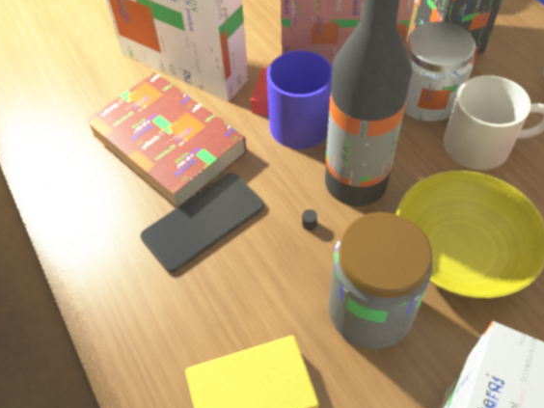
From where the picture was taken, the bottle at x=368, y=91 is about 22 inches away.
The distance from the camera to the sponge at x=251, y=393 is 22 inches.
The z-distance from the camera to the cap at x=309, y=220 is 27 inches.
